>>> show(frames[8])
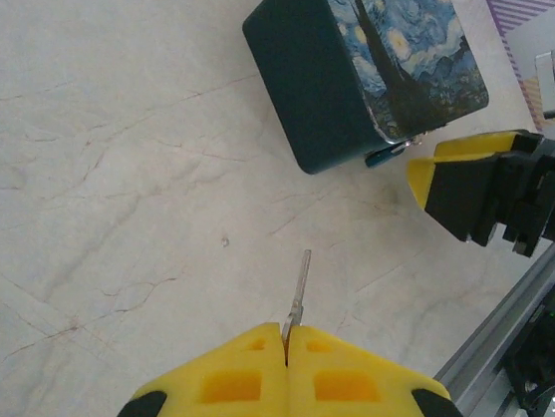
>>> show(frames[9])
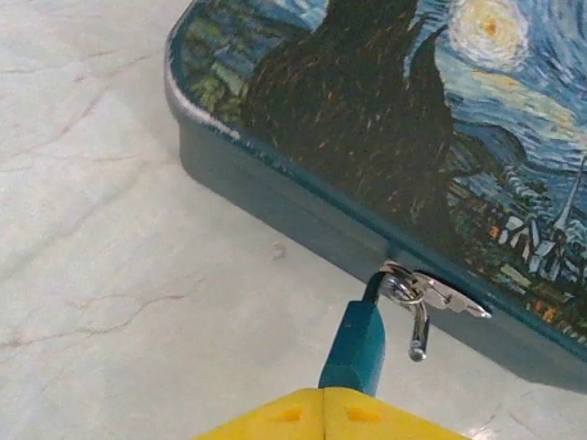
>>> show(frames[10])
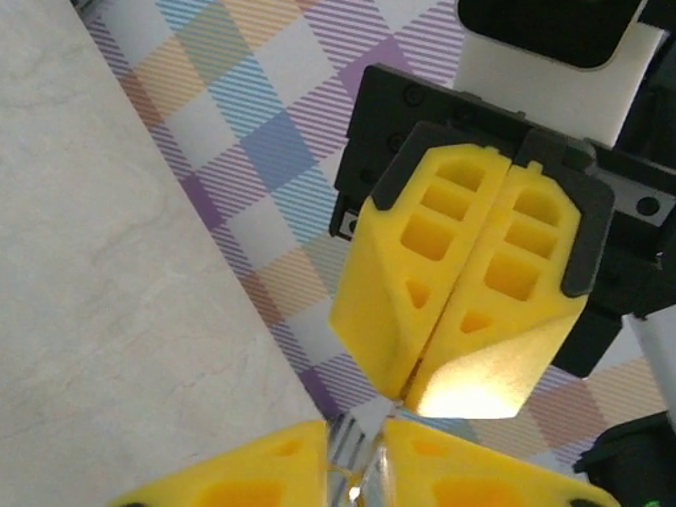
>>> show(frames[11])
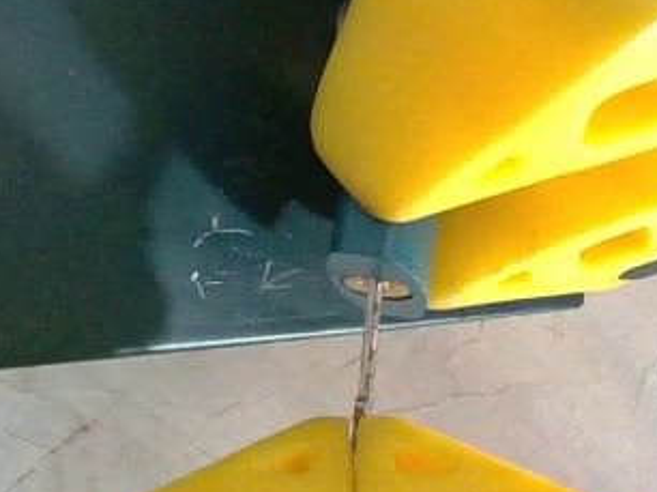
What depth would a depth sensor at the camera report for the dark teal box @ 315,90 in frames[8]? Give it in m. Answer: about 0.245 meters
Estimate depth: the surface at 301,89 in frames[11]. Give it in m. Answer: about 0.101 meters
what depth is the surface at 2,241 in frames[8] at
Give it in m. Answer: about 0.168 meters
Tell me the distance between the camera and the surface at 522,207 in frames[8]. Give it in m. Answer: about 0.235 meters
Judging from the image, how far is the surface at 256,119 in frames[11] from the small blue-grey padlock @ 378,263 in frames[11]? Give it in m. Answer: about 0.022 meters
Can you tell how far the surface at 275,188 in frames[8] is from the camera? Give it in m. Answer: about 0.263 meters
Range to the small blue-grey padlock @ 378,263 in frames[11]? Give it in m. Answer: about 0.091 meters
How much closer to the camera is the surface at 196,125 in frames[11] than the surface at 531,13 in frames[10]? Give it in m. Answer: 0.034 meters
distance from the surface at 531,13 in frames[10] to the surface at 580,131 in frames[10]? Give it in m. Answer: about 0.043 meters
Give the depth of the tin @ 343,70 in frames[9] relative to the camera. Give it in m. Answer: about 0.114 meters
